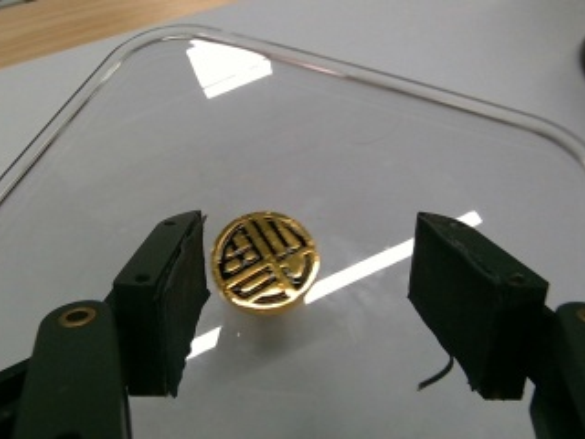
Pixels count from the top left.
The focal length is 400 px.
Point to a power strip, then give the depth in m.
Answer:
Power strip not visible
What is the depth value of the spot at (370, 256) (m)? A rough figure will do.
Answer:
0.16 m
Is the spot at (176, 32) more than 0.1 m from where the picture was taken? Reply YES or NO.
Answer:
YES
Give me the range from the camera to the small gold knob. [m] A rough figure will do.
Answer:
0.12 m
